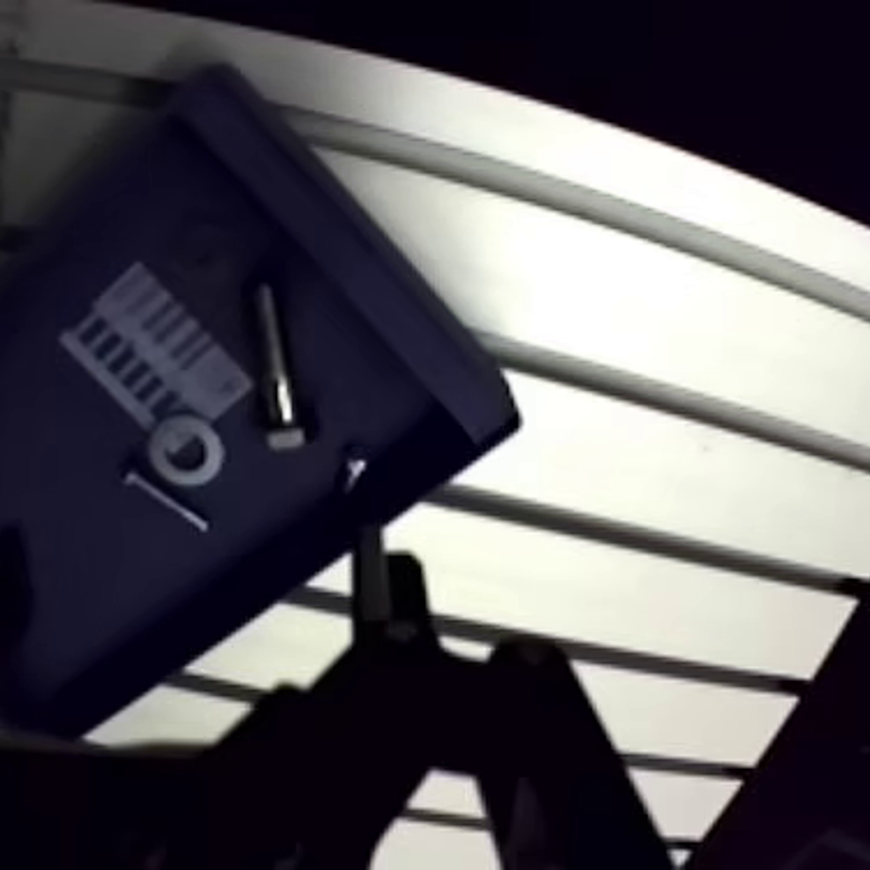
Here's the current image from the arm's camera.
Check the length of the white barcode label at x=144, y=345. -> It's 50 millimeters long.
